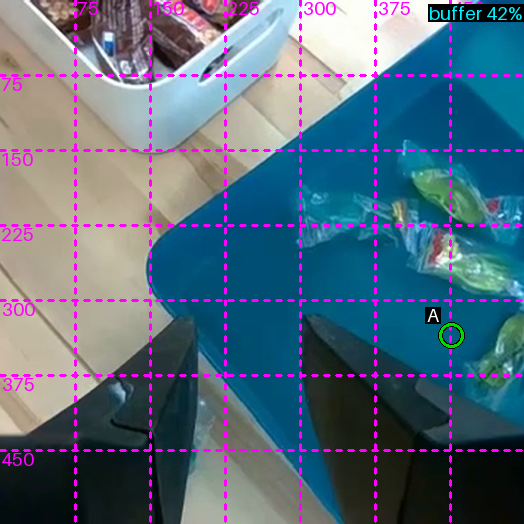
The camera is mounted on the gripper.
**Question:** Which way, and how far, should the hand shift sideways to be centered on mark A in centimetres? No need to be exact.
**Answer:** 12 cm right.

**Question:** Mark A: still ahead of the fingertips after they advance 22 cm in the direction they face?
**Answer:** No.

